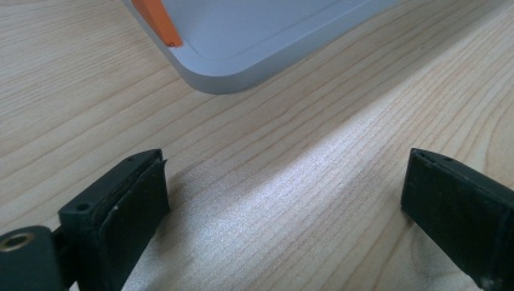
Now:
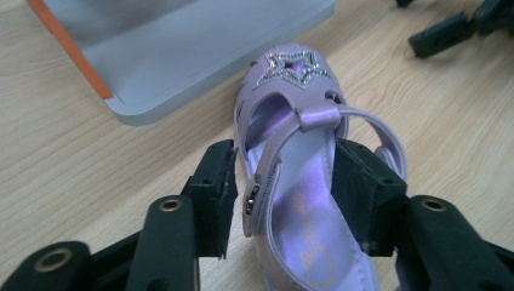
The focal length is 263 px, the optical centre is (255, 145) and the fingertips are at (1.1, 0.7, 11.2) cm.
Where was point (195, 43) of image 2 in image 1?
out of view
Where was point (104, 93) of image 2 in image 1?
[170, 39]
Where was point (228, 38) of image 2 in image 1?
out of view
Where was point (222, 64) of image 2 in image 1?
[347, 7]
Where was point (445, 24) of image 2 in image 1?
out of view
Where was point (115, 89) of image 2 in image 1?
[183, 31]
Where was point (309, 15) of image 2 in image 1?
out of view
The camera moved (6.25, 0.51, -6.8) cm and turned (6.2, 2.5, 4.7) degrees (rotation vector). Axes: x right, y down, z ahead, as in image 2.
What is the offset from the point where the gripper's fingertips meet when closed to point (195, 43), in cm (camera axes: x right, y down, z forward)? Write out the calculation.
Match in image 1: out of view, so can't triangulate
Depth by eye ≈ 23.0 cm
Right of the camera = (x - centre x) × depth / focal length = (195 - 255) × 23.0 / 263 = -5.2 cm
Down from the camera = (y - centre y) × depth / focal length = (43 - 145) × 23.0 / 263 = -8.9 cm
From the fingertips = (right, down, depth) - fingertips = (-5.2, -8.9, 23.0) - (1.1, 0.7, 11.2) = (-6.3, -9.6, 11.8) cm
Between the fingers? no
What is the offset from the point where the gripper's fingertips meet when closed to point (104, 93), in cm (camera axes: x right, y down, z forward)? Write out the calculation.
Match in image 1: (170, 39)
Lens distortion: small
Corrected for the turn = (170, 39) rotated by (-6.2, -2.5, -4.7) degrees = (153, 77)
Disparity in x = 153 - 104 = 49 px
Pixels from centre = 153 - 255 = -102 px
Depth = (focal length × move right - pixels from centre × move ahead) / disparity = (263 × 6.25 - (-102) × (-6.8)) / 49 = (1643.75 - 693.6) / 49 = 950.15 / 49 = 19.4 cm
Right of the camera = (x - centre x) × depth / focal length = (104 - 255) × 19.4 / 263 = -11.1 cm
Down from the camera = (y - centre y) × depth / focal length = (93 - 145) × 19.4 / 263 = -3.8 cm
From the fingertips = (right, down, depth) - fingertips = (-11.1, -3.8, 19.4) - (1.1, 0.7, 11.2) = (-12.2, -4.5, 8.2) cm
Between the fingers? no
